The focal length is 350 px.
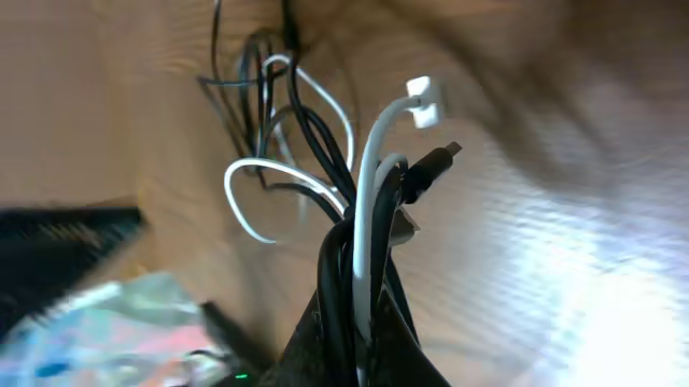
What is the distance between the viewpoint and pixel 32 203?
72.5 centimetres

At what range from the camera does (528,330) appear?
17.5cm

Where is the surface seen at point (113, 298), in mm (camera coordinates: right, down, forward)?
(-569, 266, 864)

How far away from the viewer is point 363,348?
0.072 m

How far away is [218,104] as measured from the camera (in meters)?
0.388

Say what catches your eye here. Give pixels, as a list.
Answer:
- white plug (422, 102)

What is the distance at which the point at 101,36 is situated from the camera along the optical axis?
0.748m

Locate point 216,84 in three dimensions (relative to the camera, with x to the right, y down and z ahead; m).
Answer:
(-0.135, -0.117, 0.378)

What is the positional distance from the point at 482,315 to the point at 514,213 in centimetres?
6.5

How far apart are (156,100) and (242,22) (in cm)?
33.5

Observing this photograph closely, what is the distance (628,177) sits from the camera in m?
0.130

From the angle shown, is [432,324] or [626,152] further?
[432,324]

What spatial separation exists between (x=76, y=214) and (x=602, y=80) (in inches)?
10.16

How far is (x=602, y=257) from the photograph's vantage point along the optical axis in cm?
14.2

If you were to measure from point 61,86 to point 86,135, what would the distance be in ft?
0.353

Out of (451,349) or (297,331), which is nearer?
(297,331)

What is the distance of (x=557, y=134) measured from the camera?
0.144 m

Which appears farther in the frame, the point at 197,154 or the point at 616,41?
the point at 197,154
